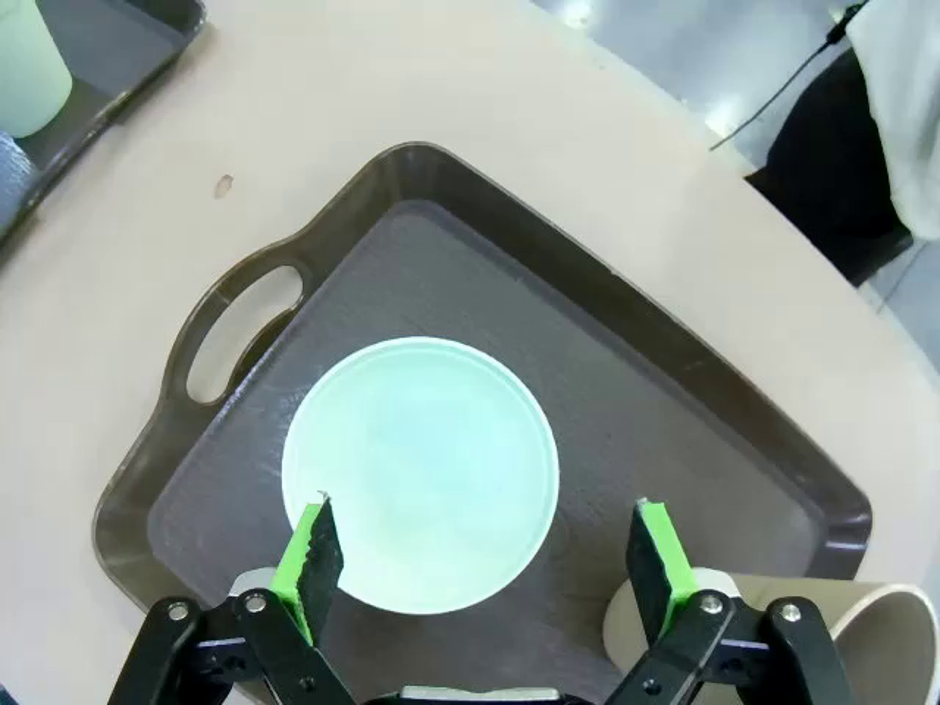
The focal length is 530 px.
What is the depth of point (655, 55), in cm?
131.2
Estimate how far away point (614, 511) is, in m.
0.269
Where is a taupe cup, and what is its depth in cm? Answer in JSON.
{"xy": [881, 646], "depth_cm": 14.0}
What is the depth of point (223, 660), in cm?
8.3
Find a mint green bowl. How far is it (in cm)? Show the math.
Position in the image: (419, 473)
Opposite edges: (333, 366), (511, 581)
Size in pixels = √((511 - 333)² + (581 - 366)²) = 279 px
Real size ≈ 11.3 cm
Distance from the camera = focal length × real size / size in pixels = 530 × 11.3 / 279 = 21.5 cm
